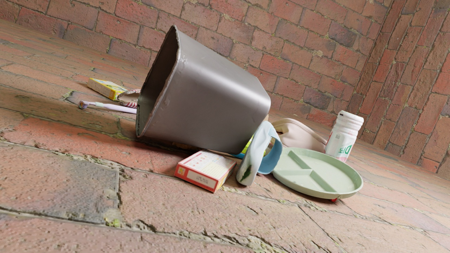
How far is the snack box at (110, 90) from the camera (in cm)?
101.8
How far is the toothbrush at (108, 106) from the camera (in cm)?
82.0
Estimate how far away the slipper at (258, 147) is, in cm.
69.7
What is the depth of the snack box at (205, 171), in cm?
60.5
